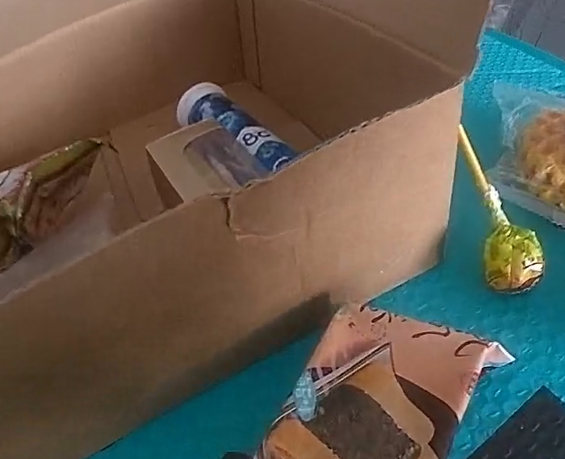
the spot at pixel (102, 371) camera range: 14.3cm.
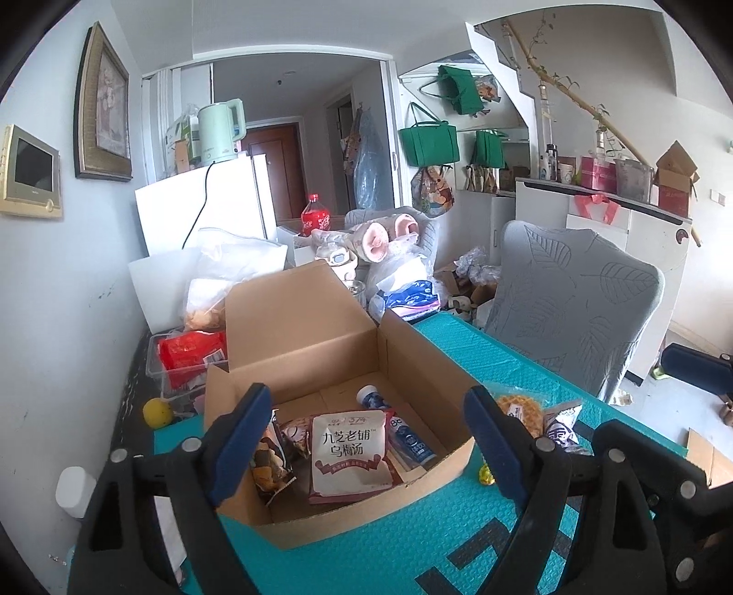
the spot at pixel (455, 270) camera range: 196.6cm.
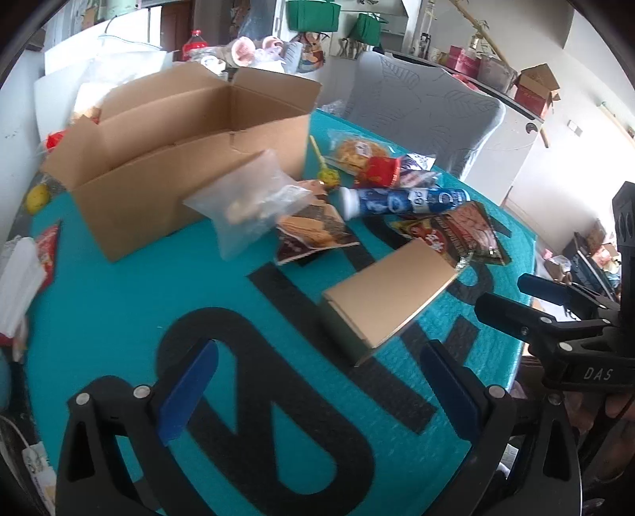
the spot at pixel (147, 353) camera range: 13.4cm.
